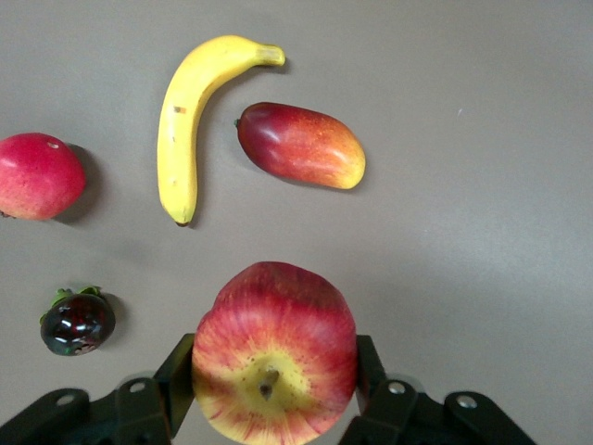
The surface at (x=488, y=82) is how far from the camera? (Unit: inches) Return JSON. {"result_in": 13.8}
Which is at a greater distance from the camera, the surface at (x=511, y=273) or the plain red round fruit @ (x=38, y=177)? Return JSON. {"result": "surface at (x=511, y=273)"}
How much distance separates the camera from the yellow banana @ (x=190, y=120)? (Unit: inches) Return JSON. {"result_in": 12.9}
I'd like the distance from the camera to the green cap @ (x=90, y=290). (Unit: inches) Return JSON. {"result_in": 14.6}
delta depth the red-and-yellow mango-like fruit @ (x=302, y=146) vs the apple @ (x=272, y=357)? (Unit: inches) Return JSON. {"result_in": 6.9}
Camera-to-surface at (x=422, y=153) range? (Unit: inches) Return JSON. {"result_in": 14.1}
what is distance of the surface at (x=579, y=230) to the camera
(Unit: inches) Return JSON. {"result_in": 14.3}
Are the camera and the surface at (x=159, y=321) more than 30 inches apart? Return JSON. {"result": false}
